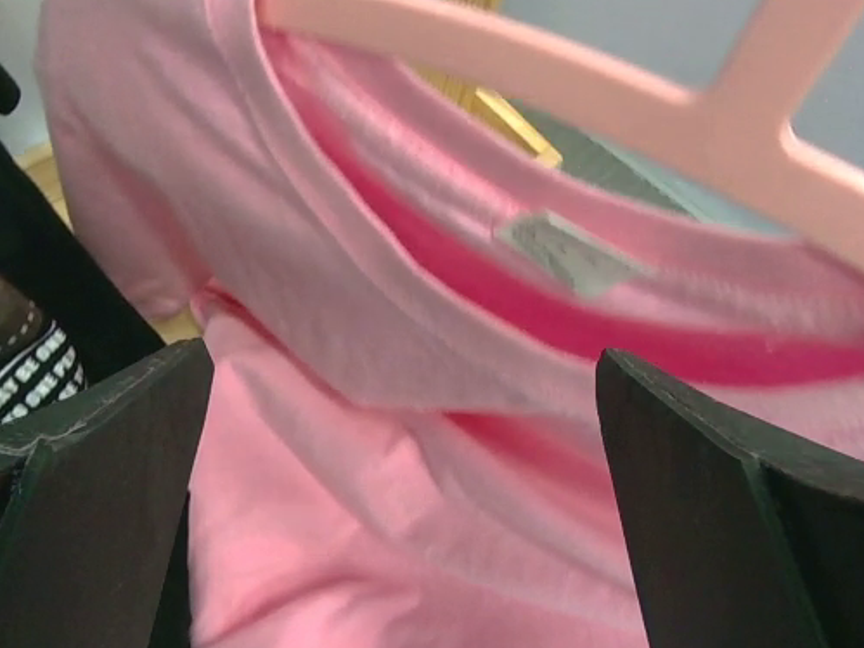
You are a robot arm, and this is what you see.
[request] What distance along the pointing axis separates the jaws from the pink cotton t-shirt located at <367, 184>? Use cm.
[reply] Approx. 6.7 cm
[request] Test item: indicate whether the pink cotton t-shirt located at <367, 184> is located left or right of the gripper.
[reply] Left
